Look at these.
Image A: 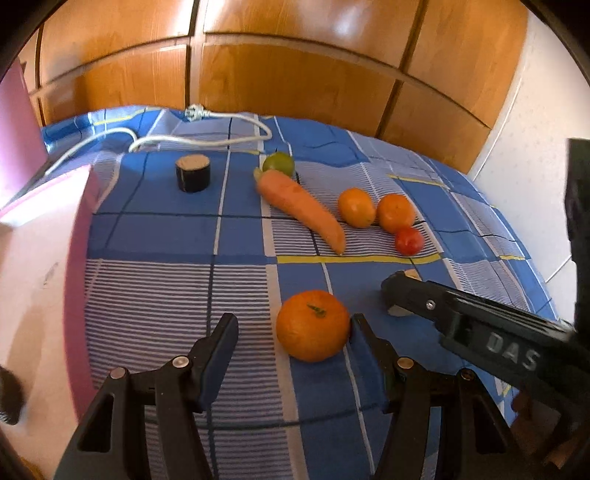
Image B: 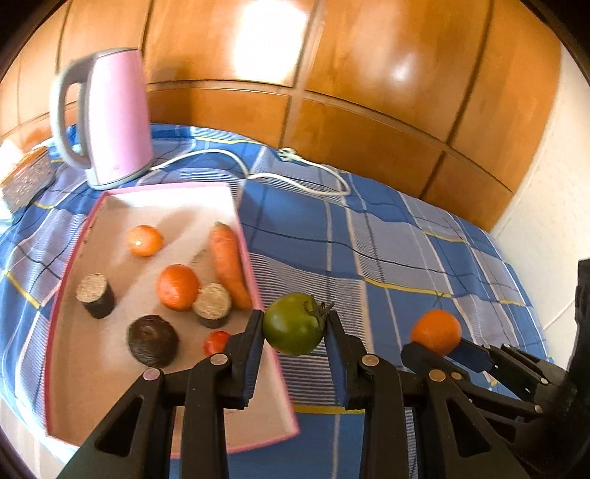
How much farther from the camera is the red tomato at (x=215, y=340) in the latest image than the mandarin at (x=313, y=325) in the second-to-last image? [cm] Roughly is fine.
4 cm
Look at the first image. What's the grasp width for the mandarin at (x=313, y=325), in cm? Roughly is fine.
Around 4 cm
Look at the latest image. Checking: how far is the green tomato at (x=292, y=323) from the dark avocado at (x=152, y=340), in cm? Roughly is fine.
Around 11 cm
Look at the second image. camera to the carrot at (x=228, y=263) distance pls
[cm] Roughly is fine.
Around 20 cm
